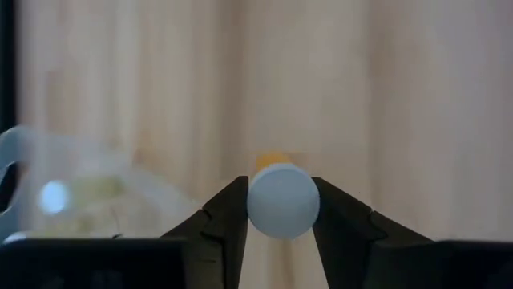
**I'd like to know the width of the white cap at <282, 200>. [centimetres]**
2.5 centimetres

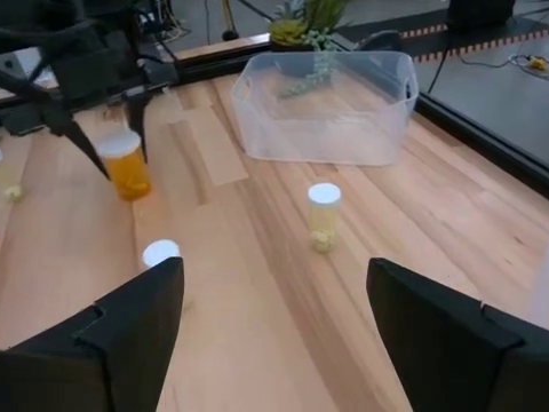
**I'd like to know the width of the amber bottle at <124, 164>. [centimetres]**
3.9 centimetres

